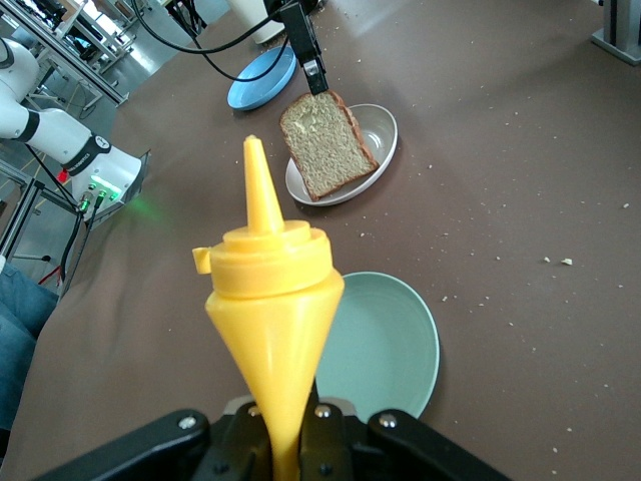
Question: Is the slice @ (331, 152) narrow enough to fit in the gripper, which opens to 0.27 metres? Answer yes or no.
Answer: Yes

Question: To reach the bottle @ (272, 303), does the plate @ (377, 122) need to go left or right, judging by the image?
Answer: Left

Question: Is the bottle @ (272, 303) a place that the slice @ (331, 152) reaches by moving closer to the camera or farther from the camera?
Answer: Closer

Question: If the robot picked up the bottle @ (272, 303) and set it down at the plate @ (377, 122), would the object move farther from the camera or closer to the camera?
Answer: Farther

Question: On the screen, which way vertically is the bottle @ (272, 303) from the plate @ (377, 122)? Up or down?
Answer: Down

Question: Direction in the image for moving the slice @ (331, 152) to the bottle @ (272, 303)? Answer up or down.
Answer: Down

